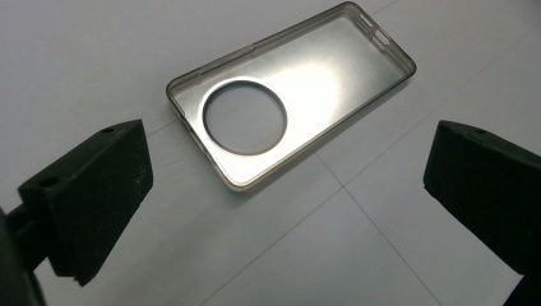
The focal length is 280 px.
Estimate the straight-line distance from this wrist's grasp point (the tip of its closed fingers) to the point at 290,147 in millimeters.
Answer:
67

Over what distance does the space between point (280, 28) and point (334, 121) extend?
84 millimetres

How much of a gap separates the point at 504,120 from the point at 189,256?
0.24 metres

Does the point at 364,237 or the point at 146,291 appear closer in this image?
the point at 146,291

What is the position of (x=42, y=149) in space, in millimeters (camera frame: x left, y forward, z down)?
(125, 151, -2)

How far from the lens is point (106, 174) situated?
0.222ft

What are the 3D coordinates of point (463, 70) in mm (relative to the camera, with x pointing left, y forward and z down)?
(-155, 220, -66)

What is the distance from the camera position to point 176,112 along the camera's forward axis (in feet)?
0.55

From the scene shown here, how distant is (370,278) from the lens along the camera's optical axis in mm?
154

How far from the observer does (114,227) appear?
71 millimetres

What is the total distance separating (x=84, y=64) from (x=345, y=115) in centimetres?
17.1

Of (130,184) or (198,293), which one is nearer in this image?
(130,184)

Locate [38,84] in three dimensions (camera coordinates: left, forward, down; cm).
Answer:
(13.8, 16.4, -4.1)

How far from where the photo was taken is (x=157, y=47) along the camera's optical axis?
185 mm

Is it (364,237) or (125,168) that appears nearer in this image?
(125,168)

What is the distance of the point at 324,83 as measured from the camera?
0.20 metres

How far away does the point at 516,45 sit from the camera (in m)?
0.24

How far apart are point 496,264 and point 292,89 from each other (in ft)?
0.55

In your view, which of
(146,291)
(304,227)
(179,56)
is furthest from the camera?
(179,56)

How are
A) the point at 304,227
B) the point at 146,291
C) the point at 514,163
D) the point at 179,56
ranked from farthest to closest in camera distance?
the point at 179,56 > the point at 304,227 > the point at 146,291 > the point at 514,163

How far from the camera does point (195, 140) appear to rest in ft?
0.54

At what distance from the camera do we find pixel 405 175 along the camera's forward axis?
0.590ft

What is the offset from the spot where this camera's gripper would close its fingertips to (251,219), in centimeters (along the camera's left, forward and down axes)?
(1.5, 4.7, 4.2)

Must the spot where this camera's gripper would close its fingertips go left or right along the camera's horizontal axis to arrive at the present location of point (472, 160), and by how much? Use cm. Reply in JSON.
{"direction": "right", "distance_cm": 4.8}

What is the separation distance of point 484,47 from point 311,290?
0.24 m

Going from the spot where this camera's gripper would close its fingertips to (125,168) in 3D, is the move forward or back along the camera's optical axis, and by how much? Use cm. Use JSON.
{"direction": "back", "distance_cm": 3.2}

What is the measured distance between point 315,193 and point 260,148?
4.3 cm
